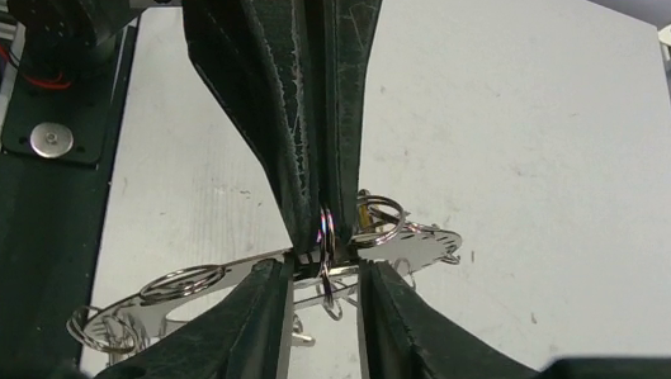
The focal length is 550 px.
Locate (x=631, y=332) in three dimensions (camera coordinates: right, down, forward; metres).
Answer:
(0.331, 0.161, 0.609)

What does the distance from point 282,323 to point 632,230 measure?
2.143ft

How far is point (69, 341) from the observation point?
387mm

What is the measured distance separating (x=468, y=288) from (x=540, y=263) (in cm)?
10.3

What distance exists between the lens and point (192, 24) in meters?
0.162

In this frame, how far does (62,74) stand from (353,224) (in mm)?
390

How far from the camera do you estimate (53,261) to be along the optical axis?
399 millimetres

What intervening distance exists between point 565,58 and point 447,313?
39.1 centimetres

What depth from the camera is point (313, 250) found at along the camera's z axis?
0.134 m

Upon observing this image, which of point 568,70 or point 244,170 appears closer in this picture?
point 244,170

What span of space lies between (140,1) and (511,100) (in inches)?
21.58

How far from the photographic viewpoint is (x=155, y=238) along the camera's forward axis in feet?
1.429

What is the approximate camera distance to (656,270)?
0.657 meters

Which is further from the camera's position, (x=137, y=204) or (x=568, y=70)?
(x=568, y=70)

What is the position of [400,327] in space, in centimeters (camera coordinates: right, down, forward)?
(1.1, 2.4, 9.6)

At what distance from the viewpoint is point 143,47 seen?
48.5 centimetres

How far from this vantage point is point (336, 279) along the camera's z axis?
0.460ft

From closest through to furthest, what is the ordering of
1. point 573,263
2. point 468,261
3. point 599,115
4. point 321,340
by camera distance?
point 321,340
point 468,261
point 573,263
point 599,115

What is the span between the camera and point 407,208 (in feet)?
1.774

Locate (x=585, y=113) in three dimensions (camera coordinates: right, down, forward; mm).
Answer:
(314, -95, 692)

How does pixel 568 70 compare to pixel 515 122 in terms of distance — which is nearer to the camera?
pixel 515 122

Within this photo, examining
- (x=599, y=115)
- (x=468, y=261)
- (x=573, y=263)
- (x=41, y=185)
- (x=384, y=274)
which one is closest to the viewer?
(x=384, y=274)

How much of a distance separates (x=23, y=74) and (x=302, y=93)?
38.9cm
